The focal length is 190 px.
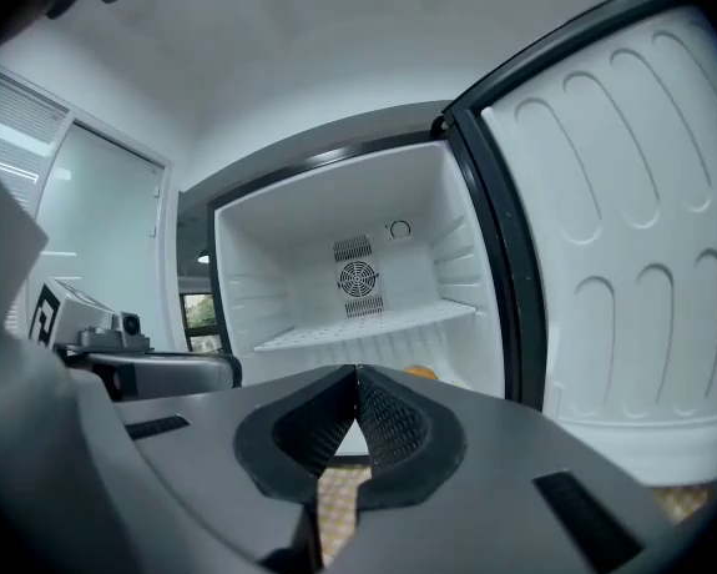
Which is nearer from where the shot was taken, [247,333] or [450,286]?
[247,333]

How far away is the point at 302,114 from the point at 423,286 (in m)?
1.499

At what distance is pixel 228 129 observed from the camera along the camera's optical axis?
113.7 cm

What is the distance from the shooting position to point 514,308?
174 millimetres

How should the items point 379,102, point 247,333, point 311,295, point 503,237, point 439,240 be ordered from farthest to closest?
point 379,102 → point 311,295 → point 439,240 → point 247,333 → point 503,237

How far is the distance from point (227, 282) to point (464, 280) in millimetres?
370

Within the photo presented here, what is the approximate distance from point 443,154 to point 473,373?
1.190 feet

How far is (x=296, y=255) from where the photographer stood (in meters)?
0.462

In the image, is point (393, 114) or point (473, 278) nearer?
point (473, 278)

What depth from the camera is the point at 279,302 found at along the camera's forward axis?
1.325 feet

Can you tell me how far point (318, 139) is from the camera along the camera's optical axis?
1.124m

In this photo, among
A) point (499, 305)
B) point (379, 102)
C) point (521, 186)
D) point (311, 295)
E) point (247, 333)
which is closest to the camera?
point (521, 186)

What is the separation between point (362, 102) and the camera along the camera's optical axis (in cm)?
96.5

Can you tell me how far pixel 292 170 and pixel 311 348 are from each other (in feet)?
1.317

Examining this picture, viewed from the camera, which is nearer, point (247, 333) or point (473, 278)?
point (473, 278)

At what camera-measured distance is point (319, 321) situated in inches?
17.84

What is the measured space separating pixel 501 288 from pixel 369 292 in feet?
0.931

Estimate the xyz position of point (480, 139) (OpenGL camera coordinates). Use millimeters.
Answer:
(133, 156, -148)

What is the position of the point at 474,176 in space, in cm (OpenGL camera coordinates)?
(13.5, 12.6, -17.8)

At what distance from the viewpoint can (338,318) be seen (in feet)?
1.465

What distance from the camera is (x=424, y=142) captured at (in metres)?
0.213

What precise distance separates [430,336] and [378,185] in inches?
13.67

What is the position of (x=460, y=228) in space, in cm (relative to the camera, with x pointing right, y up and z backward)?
(14.3, 8.0, -23.8)
